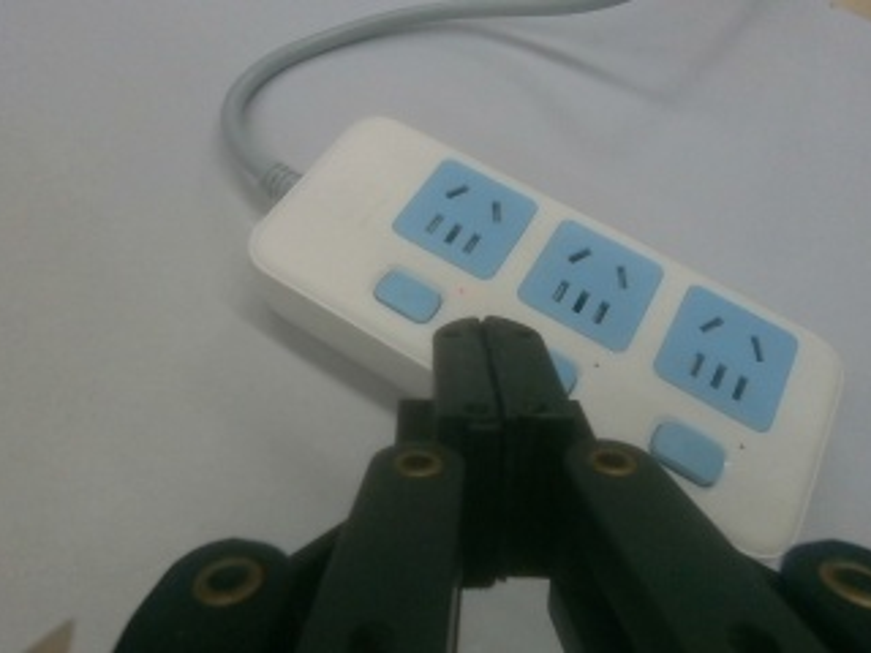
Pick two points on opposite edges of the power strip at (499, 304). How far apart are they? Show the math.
Actual size ≈ 16.4 cm
Endpoints: (287, 198), (818, 464)
Size in pixels = √((818 - 287)² + (464 - 198)²) = 594 px
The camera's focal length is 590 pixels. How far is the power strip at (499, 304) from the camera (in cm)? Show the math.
Depth = focal length · actual size / size in pixels = 590 · 16.4 / 594 = 16.3 cm
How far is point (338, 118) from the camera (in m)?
0.233
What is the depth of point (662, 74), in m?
0.258
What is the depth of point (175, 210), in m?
0.207
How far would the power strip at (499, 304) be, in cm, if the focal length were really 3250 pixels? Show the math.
Depth = focal length · actual size / size in pixels = 3250 · 16.4 / 594 = 89.7 cm
